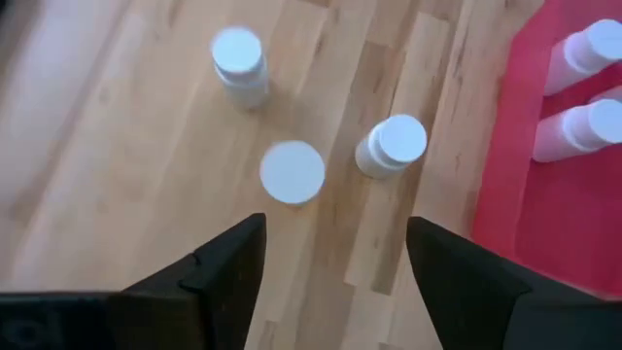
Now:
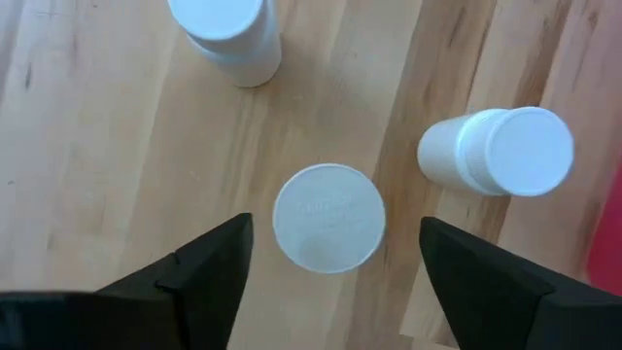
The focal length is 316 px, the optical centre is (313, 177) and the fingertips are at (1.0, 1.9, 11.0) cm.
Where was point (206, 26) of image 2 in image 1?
[229, 63]
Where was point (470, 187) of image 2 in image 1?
[380, 165]
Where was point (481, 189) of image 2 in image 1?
[385, 163]
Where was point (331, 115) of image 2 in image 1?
[300, 130]
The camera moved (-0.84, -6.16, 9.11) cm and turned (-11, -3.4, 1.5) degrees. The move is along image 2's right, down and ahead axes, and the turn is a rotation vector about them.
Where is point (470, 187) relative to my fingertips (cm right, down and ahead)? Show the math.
Match in image 1: (380, 165)
Lens distortion: small
Corrected for the turn = (380, 165) rotated by (11, 3.4, -1.5) degrees = (401, 100)
Shift in y = 100 − 187 = -87 px
Pixels from centre = 100 − 177 = -77 px
Depth = (focal length × move down − pixels from centre × move ahead) ÷ shift = (316 × (-6.16) − (-77) × 9.11) ÷ (-87) = (-1946.56 − (-701.47)) ÷ (-87) = -1245.09 ÷ (-87) = 14.3 cm
Right of the camera = (x − centre x) × depth ÷ focal length = (470 − 313) × 14.3 ÷ 316 = 7.1 cm
Down from the camera = (y − centre y) × depth ÷ focal length = (187 − 177) × 14.3 ÷ 316 = 0.5 cm
From the fingertips = (right, down, depth) − fingertips = (7.1, 0.5, 14.3) − (1.0, 1.9, 11.0) = (6.1, -1.4, 3.3) cm
Between the fingers? no
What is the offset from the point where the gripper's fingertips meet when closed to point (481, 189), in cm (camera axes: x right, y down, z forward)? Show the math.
Match in image 1: (385, 163)
Lens distortion: small
Corrected for the turn = (385, 163) rotated by (11, 3.4, -1.5) degrees = (406, 98)
Shift in y = 98 − 189 = -91 px
Pixels from centre = 98 − 177 = -79 px
Depth = (focal length × move down − pixels from centre × move ahead) ÷ shift = (316 × (-6.16) − (-79) × 9.11) ÷ (-91) = (-1946.56 − (-719.69)) ÷ (-91) = -1226.87 ÷ (-91) = 13.5 cm
Right of the camera = (x − centre x) × depth ÷ focal length = (481 − 313) × 13.5 ÷ 316 = 7.2 cm
Down from the camera = (y − centre y) × depth ÷ focal length = (189 − 177) × 13.5 ÷ 316 = 0.5 cm
From the fingertips = (right, down, depth) − fingertips = (7.2, 0.5, 13.5) − (1.0, 1.9, 11.0) = (6.2, -1.4, 2.5) cm
Between the fingers? no
